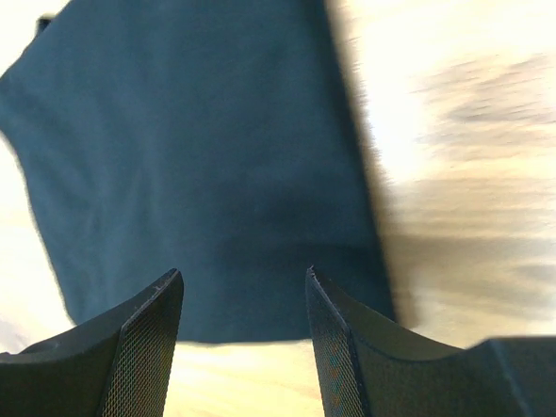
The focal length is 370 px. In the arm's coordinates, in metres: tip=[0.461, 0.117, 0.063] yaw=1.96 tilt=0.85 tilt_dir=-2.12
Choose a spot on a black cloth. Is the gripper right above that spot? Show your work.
Black cloth: at (180, 132)
Spot straight below the gripper: (291, 252)
Gap right in the image ≈ -0.065 m
Gap up in the image ≈ 0.059 m
Image right, in the arm's axes = (cos(yaw), sin(yaw)) = (cos(1.96), sin(1.96)) = (-0.379, 0.925)
Image up, in the arm's axes = (-sin(yaw), cos(yaw)) = (-0.925, -0.379)
Move = gap right · image right + gap up · image up = -0.065 · (-0.379, 0.925) + 0.059 · (-0.925, -0.379) = (-0.030, -0.082) m
Goal = tip + move = (0.461, 0.117) + (-0.030, -0.082) = (0.431, 0.035) m
Distance to move = √((-0.030)² + (-0.082)²) = 0.087 m
Lined up (within 0.02 m)? 0.087 ≥ 0.02, so no
